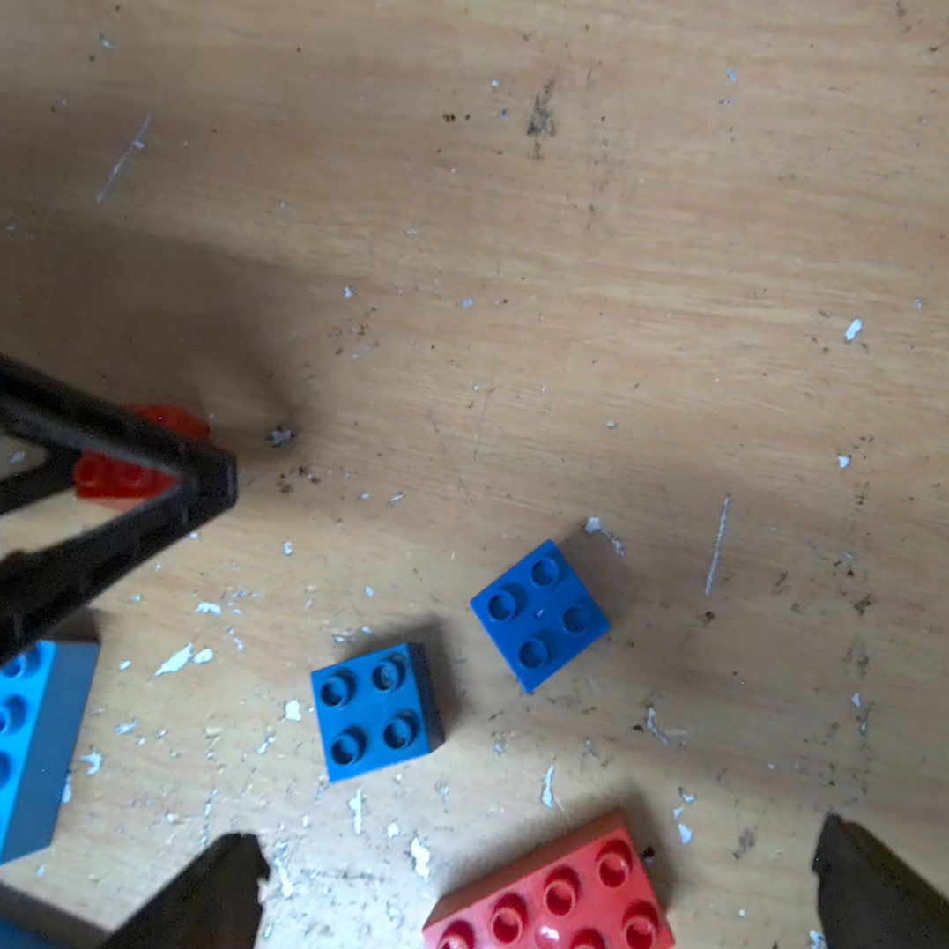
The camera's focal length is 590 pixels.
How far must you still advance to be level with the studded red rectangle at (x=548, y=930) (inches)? 1.4 in
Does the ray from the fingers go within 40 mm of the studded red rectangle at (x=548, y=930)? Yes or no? no
